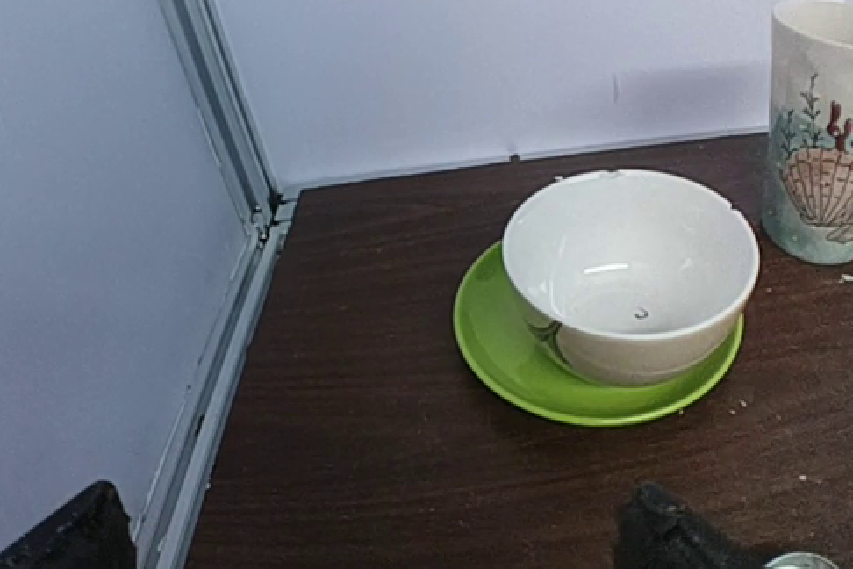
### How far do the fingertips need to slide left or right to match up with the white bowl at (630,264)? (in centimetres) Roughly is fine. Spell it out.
right by fourteen centimetres

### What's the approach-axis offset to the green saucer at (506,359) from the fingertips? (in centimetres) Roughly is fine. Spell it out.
sixteen centimetres

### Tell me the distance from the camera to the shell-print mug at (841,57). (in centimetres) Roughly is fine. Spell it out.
twenty-one centimetres

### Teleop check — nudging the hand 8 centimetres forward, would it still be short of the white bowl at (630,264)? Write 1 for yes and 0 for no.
1

